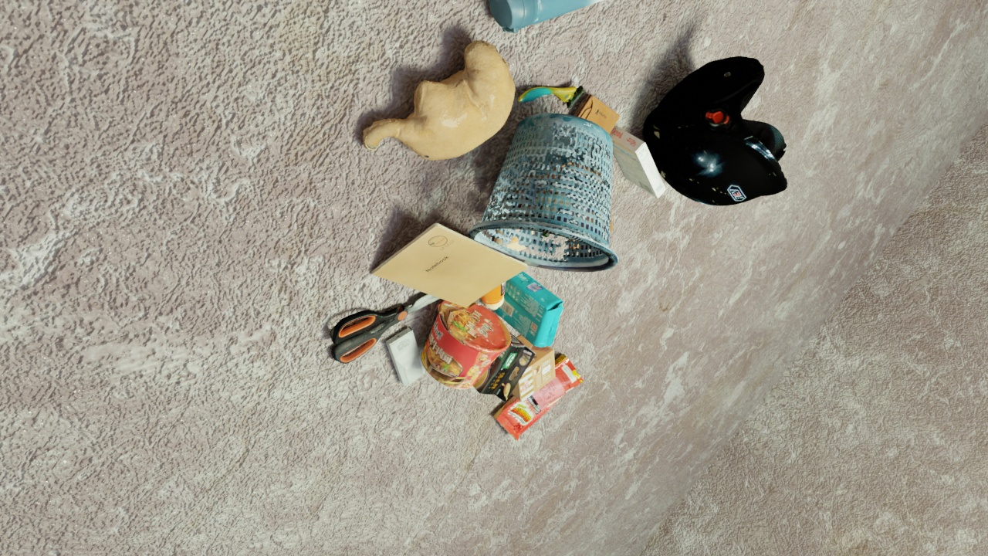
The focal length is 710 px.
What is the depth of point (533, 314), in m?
1.257
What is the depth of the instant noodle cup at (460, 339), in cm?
122.3
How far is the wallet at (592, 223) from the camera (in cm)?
135.5
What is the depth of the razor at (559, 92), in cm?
109.2
